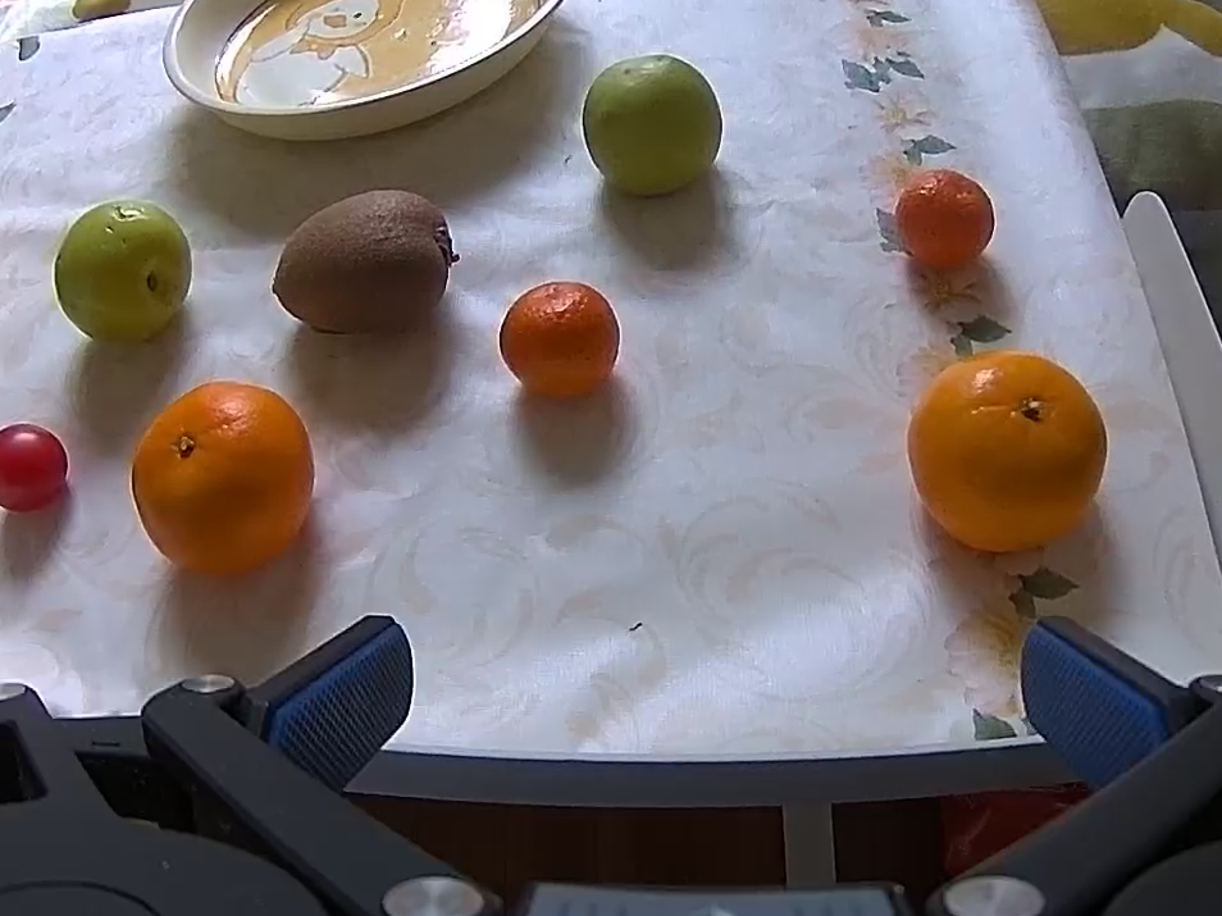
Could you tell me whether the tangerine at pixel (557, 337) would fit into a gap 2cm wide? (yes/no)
no
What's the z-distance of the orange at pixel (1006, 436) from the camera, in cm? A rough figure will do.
25
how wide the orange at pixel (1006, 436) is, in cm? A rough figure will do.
6
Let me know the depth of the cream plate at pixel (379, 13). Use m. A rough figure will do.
0.42
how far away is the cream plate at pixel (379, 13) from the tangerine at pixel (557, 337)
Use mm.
249
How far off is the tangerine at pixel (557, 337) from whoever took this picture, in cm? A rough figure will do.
28
